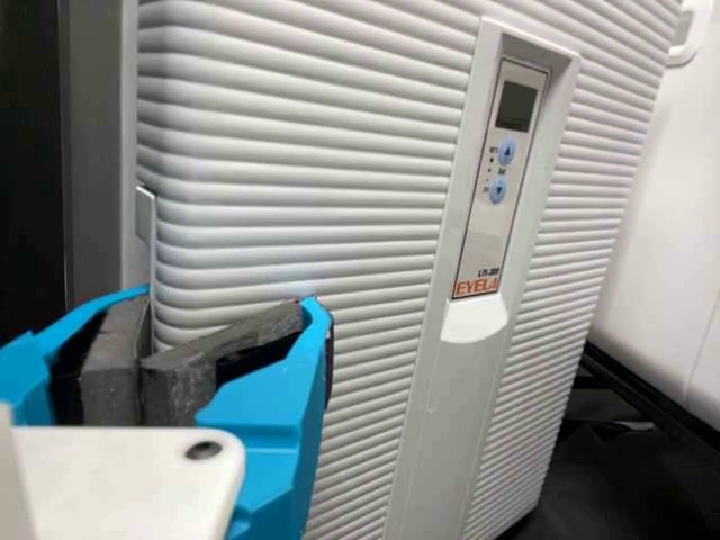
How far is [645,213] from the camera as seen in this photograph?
14.93 inches

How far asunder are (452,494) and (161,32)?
0.938 feet

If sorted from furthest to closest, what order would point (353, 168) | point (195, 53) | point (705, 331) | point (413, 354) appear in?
point (705, 331) → point (413, 354) → point (353, 168) → point (195, 53)

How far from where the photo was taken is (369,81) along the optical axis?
184mm

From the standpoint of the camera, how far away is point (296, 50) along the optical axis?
166mm

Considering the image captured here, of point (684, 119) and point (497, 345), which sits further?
point (684, 119)

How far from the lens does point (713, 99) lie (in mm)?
332

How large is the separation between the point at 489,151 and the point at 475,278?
6.5 cm

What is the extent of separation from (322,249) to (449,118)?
78mm

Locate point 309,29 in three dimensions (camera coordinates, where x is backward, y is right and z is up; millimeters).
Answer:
(-167, -15, 78)

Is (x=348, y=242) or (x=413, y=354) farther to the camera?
(x=413, y=354)

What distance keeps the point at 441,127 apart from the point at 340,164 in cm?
5.2

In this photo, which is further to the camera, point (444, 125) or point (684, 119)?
point (684, 119)

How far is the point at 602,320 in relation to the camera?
0.414 m

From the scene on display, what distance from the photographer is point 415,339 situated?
0.245 metres

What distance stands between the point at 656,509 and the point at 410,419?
13.32 inches

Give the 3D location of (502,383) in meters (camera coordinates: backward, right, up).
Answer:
(-0.304, 0.087, -0.070)

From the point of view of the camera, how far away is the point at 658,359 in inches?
14.39

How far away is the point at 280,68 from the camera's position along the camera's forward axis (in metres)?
0.164

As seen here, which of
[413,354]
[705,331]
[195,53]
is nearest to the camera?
[195,53]

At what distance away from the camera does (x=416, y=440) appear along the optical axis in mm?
268

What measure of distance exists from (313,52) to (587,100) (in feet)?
0.547

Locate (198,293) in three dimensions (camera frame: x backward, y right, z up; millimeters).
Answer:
(-170, -53, -9)
